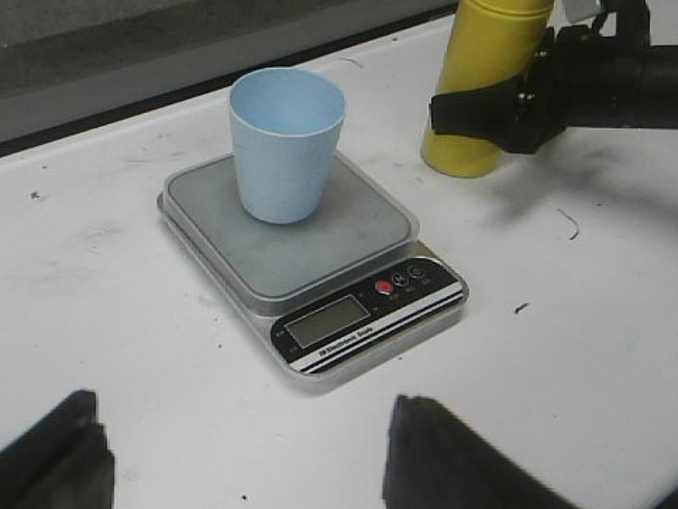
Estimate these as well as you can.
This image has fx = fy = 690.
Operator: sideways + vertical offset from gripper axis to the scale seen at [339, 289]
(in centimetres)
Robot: Move the gripper 5.9 centimetres to the right and 9.1 centimetres down.
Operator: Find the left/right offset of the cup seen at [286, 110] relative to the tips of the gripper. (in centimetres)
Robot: Should be 2.5 centimetres to the right.
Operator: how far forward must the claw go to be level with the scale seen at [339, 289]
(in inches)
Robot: I'd say 13.0 inches.
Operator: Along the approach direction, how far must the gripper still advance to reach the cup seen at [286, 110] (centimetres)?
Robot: The cup seen at [286, 110] is 37.8 centimetres ahead.
